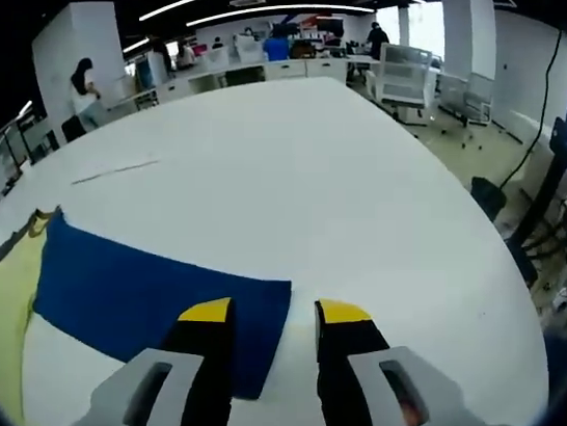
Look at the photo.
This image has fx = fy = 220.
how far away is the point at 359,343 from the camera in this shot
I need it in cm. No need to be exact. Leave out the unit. 7
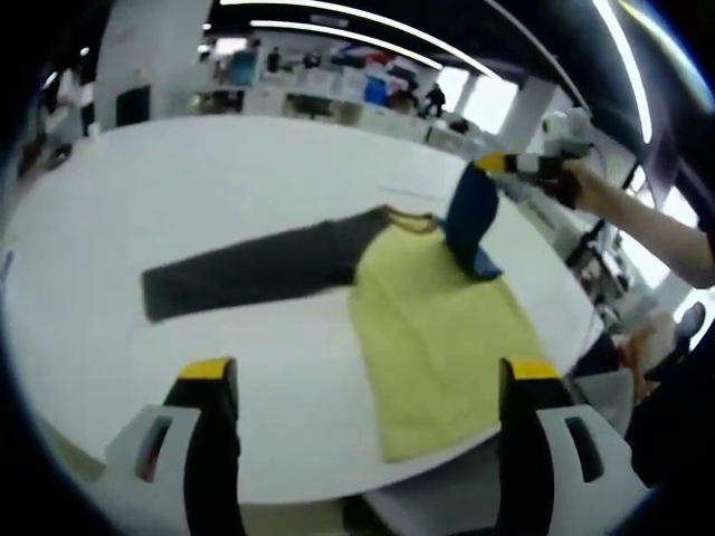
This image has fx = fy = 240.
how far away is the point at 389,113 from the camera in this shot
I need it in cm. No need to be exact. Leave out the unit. 210
